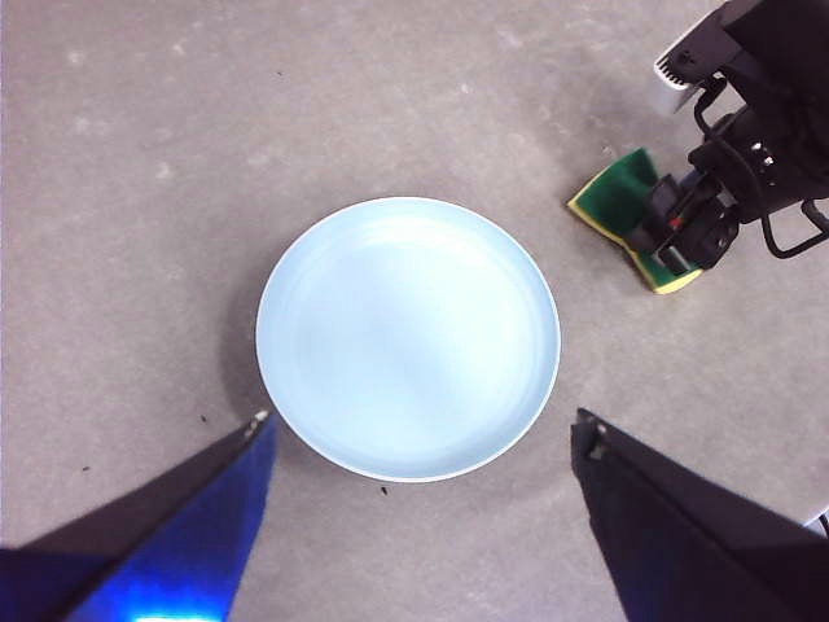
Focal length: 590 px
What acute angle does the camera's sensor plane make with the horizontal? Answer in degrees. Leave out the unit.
24

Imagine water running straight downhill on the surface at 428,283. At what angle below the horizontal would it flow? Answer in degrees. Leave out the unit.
1

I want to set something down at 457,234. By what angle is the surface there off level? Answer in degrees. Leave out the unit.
34

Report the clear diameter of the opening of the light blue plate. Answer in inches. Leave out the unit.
8

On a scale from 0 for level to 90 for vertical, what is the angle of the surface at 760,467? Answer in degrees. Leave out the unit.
0

